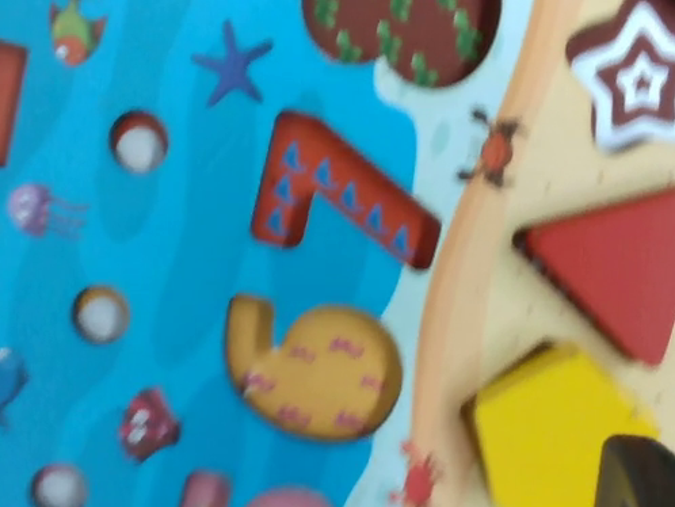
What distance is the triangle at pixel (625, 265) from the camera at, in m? 0.165 metres
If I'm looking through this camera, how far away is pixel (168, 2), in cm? 17.4 centimetres
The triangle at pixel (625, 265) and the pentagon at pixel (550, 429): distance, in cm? 3.7 centimetres
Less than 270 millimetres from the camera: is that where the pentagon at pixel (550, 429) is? yep
